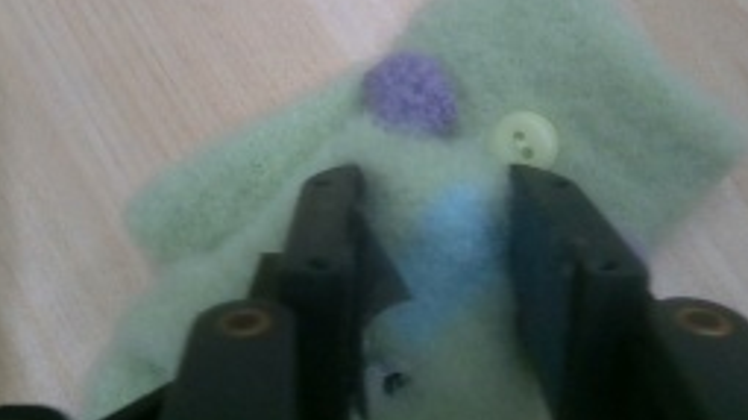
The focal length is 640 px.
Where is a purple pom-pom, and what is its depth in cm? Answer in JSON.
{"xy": [409, 86], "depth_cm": 9.9}
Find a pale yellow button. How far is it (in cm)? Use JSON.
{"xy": [523, 142], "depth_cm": 10.1}
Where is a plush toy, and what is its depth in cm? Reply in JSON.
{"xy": [520, 80], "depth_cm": 10.5}
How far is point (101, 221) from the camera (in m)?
0.122
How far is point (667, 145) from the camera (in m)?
0.122
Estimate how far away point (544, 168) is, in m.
0.101
